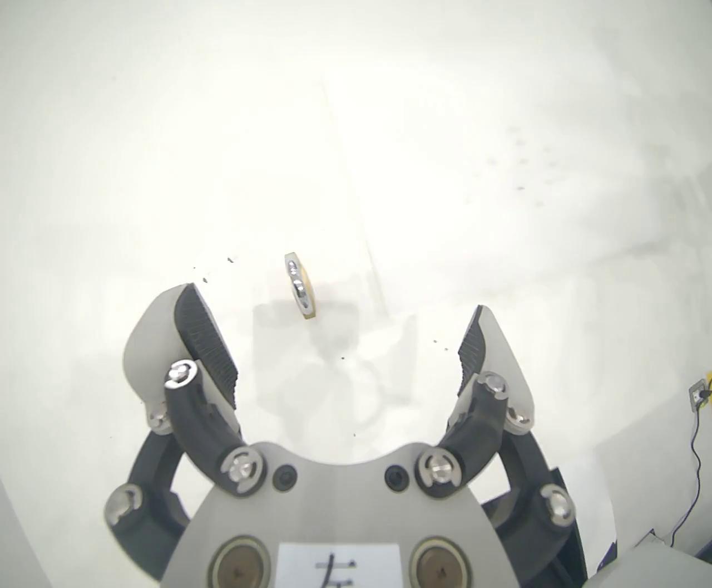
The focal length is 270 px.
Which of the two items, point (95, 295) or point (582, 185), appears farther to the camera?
point (582, 185)

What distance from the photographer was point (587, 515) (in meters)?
0.542

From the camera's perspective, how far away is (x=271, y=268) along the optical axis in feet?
0.667

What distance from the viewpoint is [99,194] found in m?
0.187

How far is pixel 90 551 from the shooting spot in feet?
0.610

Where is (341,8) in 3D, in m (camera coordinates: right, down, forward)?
(-0.004, -0.245, 0.212)

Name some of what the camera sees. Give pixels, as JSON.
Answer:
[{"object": "small brass padlock", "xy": [301, 285]}]

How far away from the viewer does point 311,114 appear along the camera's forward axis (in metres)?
0.207

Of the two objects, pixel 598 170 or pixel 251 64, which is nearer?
pixel 251 64

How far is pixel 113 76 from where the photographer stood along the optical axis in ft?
0.615

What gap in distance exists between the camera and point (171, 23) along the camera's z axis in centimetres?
19.3

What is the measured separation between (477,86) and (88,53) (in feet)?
1.071

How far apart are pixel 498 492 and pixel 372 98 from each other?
35.8cm

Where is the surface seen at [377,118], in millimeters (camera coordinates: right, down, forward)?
(26, -143, 214)

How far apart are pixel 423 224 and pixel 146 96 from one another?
238mm

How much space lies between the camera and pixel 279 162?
0.204 metres

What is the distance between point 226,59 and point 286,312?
0.673 ft

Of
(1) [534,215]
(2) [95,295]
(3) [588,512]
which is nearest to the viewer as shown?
(2) [95,295]
